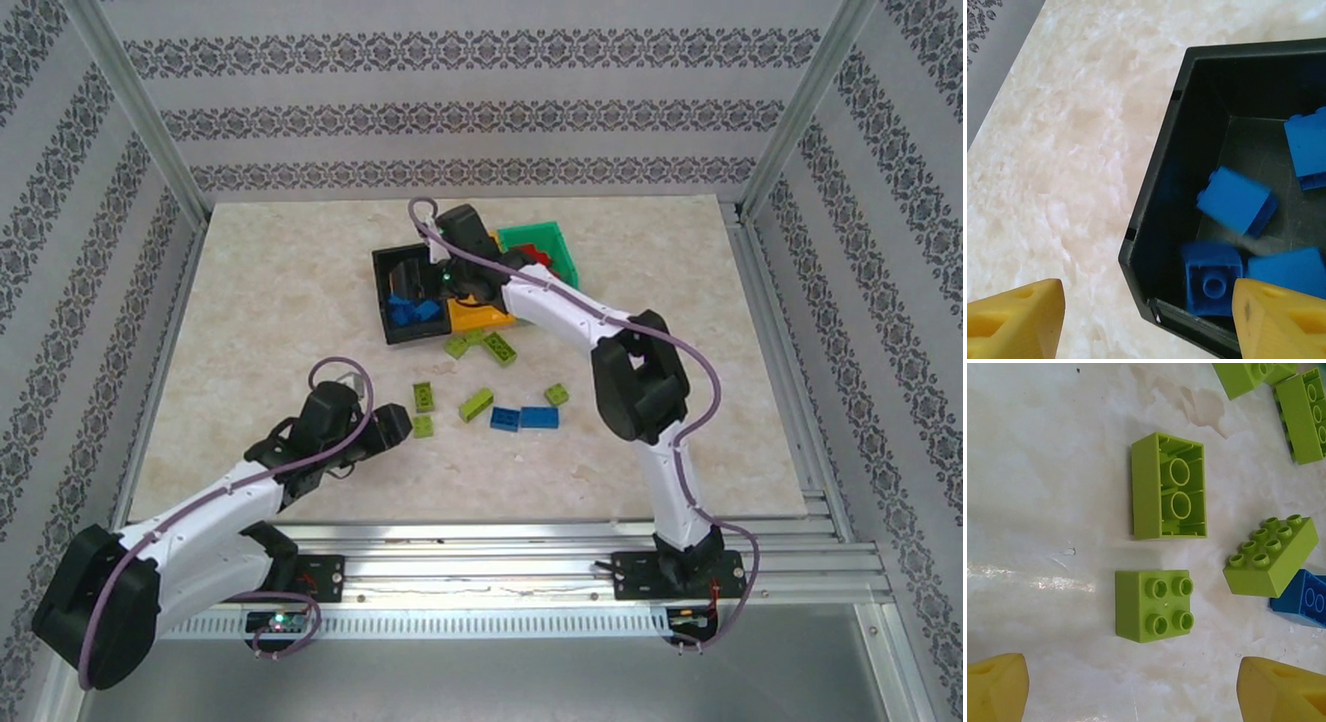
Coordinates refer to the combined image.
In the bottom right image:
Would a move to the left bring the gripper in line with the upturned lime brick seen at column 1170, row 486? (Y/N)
N.
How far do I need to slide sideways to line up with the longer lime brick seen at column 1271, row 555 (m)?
0.082 to the right
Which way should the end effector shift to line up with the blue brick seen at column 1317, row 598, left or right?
right
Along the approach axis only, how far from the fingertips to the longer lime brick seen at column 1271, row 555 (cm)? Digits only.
10.3
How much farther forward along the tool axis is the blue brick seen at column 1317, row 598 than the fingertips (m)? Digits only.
0.133
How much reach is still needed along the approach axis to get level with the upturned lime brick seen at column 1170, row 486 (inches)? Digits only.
3.4
